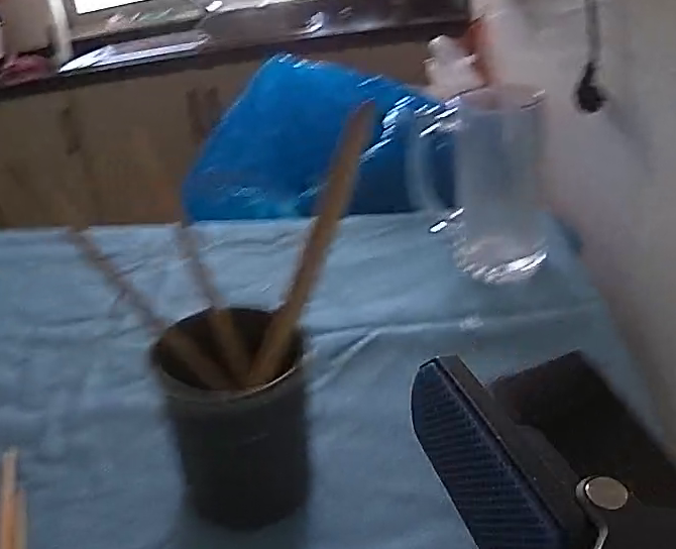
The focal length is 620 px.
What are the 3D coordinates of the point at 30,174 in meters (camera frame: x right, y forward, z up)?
(-0.891, 1.631, 0.284)

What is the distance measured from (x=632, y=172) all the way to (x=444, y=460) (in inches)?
24.68

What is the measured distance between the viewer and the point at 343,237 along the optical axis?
0.625 m

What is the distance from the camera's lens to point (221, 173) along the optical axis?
856 millimetres

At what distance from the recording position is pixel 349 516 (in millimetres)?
326

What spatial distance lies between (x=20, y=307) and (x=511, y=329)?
43.8cm

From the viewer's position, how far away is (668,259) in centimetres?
56.1

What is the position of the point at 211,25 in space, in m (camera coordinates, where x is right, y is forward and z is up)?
(-0.326, 1.561, 0.674)

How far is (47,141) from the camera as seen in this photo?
158.1 centimetres

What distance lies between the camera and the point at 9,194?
1.666m

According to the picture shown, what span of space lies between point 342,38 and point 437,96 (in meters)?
0.332

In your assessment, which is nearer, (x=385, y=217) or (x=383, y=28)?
(x=385, y=217)

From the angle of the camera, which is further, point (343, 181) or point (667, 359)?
point (667, 359)

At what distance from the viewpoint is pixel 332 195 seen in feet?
0.995

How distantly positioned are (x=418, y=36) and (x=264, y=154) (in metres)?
0.760

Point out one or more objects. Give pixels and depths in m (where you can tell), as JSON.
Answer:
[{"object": "clear glass jug", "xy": [494, 187]}, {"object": "dark round holder", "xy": [242, 429], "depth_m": 0.281}, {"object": "blue plastic bag", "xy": [298, 141], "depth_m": 0.896}]

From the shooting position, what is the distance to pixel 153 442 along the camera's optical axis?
1.242 ft

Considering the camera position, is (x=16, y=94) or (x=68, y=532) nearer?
(x=68, y=532)
